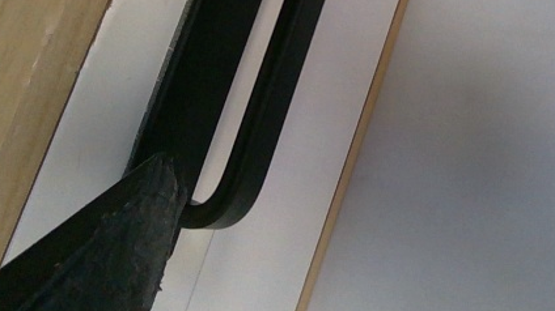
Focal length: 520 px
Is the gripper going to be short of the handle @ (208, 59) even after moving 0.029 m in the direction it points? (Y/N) Y.
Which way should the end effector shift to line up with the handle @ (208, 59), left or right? Left, no doubt.
